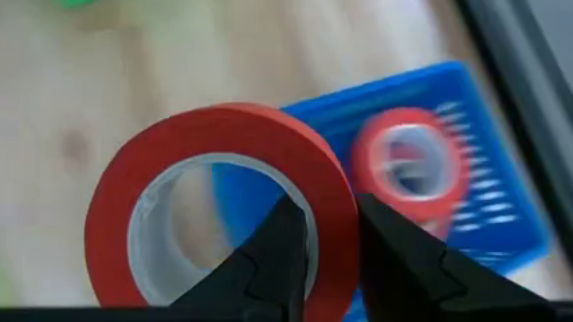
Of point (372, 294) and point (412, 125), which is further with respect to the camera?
point (412, 125)

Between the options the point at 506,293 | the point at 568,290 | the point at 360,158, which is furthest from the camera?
the point at 568,290

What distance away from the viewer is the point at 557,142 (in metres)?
0.296

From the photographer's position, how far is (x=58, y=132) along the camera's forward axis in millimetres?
234

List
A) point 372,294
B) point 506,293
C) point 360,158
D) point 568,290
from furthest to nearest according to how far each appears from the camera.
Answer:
point 568,290, point 360,158, point 372,294, point 506,293

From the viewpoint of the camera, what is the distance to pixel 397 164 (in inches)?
8.79

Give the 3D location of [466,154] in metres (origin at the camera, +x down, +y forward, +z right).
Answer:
(-0.004, 0.247, 0.103)

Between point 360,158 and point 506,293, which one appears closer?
point 506,293

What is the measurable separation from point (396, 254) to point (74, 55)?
23.4cm

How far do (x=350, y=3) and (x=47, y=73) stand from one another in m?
0.200

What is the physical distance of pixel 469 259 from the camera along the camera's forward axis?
73 millimetres

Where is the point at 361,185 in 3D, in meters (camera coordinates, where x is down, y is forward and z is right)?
(0.012, 0.216, 0.037)

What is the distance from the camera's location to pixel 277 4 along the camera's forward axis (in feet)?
0.952

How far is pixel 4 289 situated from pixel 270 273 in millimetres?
197

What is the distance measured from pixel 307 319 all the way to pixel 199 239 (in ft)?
0.492

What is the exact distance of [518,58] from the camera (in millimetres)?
311

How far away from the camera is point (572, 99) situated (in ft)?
1.086

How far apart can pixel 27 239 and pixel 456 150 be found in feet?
0.731

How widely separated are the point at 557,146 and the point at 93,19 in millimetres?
312

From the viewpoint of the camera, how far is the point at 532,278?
283 millimetres

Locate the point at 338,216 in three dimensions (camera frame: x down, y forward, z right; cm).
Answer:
(1.2, 9.7, 1.2)

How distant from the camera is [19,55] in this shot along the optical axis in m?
0.240
